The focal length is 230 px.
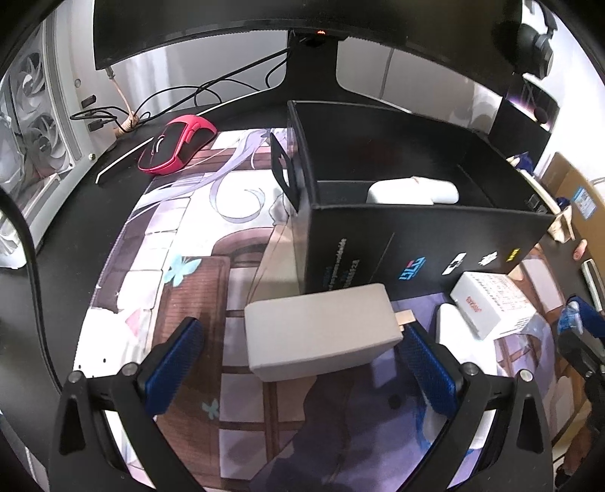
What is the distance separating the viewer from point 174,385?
0.071 meters

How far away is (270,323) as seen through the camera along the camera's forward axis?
7.4 cm

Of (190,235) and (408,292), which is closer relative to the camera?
(408,292)

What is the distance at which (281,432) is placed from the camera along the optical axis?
82mm

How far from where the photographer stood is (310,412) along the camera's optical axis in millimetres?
89

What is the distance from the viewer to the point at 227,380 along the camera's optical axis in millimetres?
97

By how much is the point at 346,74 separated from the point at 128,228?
17.35 inches

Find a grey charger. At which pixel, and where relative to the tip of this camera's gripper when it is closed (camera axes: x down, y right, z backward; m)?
(321,329), offset (-0.009, 0.007, 0.057)

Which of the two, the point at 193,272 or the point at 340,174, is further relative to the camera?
the point at 340,174

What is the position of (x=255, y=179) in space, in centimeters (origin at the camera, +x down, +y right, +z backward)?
(-6.4, -4.0, -19.5)

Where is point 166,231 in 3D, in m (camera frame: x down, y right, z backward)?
(-0.015, -0.102, -0.155)

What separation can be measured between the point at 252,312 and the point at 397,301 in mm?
89

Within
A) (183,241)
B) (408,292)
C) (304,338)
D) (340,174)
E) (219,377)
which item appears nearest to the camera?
(304,338)

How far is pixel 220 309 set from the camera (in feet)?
0.396

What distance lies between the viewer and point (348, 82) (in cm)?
36.0

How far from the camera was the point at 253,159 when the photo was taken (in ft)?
0.712

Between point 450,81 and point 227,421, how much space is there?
0.660 m

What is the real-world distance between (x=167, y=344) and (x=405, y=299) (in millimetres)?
128
